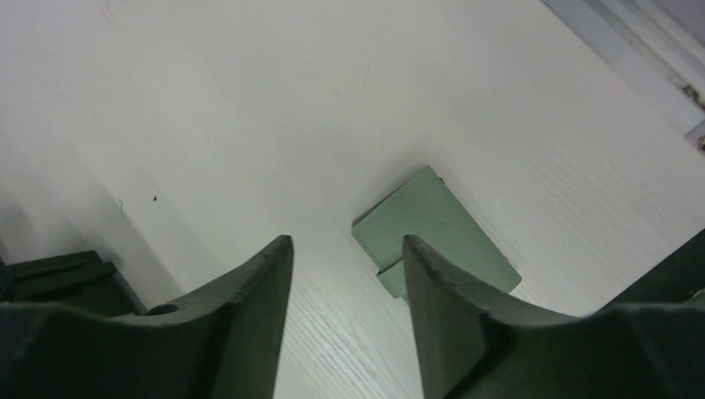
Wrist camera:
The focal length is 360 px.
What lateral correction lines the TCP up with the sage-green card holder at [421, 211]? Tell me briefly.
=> From here, 5.4 cm right.
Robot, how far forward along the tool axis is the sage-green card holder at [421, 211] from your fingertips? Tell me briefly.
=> 8.0 cm ahead.
